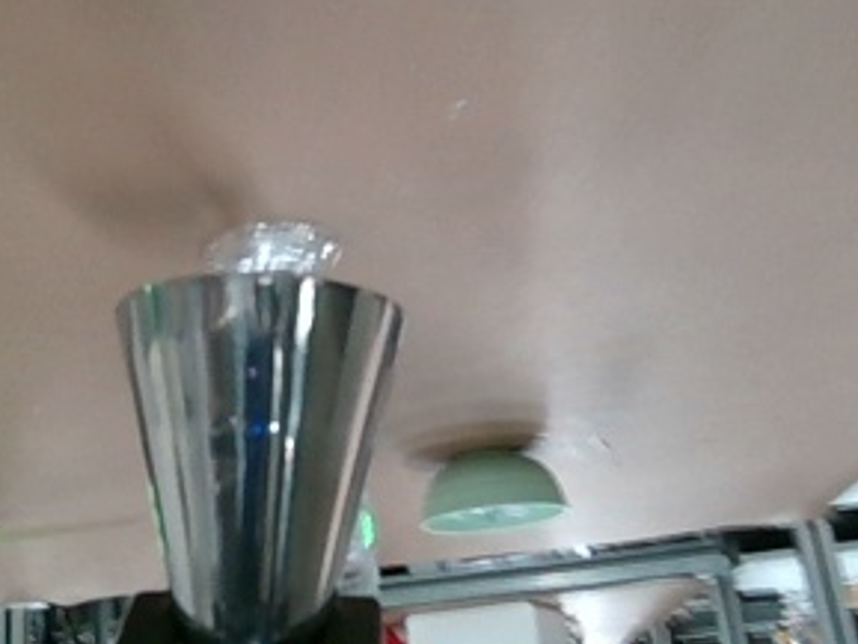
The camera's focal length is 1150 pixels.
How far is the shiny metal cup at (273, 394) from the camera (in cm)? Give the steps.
Physical size: about 4.5 cm
Edges: (250, 274), (317, 612)
Apparent size = sqrt((317 - 250)^2 + (612 - 274)^2) = 345 px
Distance = focal length * physical size / apparent size = 1150 * 4.5 / 345 = 15.0 cm
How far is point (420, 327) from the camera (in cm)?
70.1
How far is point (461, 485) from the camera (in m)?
1.020
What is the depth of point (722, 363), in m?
0.840
